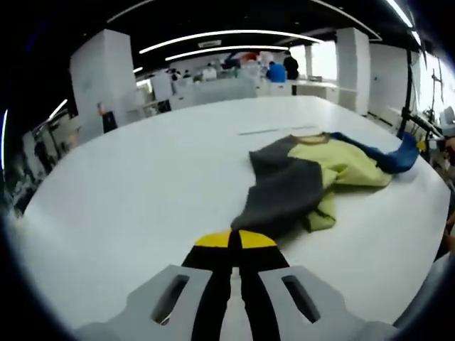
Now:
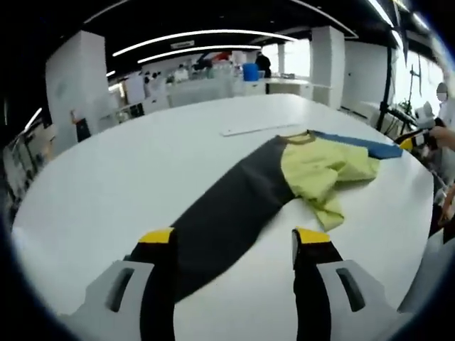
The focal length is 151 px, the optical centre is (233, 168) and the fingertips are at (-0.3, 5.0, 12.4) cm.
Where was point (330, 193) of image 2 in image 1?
[325, 194]
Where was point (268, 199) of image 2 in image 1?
[265, 196]
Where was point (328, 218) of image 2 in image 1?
[318, 219]
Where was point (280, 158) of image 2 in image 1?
[286, 156]
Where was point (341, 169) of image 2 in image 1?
[343, 171]
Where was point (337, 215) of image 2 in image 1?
[328, 217]
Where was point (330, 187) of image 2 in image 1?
[326, 188]
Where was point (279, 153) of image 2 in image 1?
[286, 151]
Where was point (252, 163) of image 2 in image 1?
[259, 160]
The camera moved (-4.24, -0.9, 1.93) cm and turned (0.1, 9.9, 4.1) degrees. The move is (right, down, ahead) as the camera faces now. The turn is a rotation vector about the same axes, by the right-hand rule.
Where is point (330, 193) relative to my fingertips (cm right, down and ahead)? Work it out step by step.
Same point in image 1: (325, 194)
Lens distortion: large, but it has little effect on this depth
Without the rotation = (325, 194) rotated by (-0.1, -9.9, -4.1) degrees = (294, 187)
Parallax in x = 294 - 330 = -36 px
Pixels from centre = 294 - 233 = 61 px
Depth = (focal length * move right - pixels from centre * move ahead) / parallax = (151 * (-4.24) - 61 * 1.93) / (-36) = (-640.24 - 117.73) / (-36) = -757.97 / (-36) = 21.1 cm
Right of the camera ≈ 16.1 cm
Down from the camera ≈ 4.2 cm
Offset = (right, down, depth) - fingertips = (16.1, 4.2, 21.1) - (-0.3, 5.0, 12.4) = (16.4, -0.8, 8.7) cm
Between the fingers? no
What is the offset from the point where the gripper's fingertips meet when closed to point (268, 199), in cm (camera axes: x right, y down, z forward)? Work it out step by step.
Same point in image 1: (265, 196)
Lens distortion: small
Without the rotation = (265, 196) rotated by (-0.1, -9.9, -4.1) degrees = (240, 194)
Parallax in x = 240 - 268 = -28 px
Pixels from centre = 240 - 233 = 7 px
Depth = (focal length * move right - pixels from centre * move ahead) / parallax = (151 * (-4.24) - 7 * 1.93) / (-28) = (-640.24 - 13.51) / (-28) = -653.75 / (-28) = 23.3 cm
Right of the camera ≈ 5.6 cm
Down from the camera ≈ 5.1 cm
Offset = (right, down, depth) - fingertips = (5.6, 5.1, 23.3) - (-0.3, 5.0, 12.4) = (5.9, 0.1, 10.9) cm
Between the fingers? no
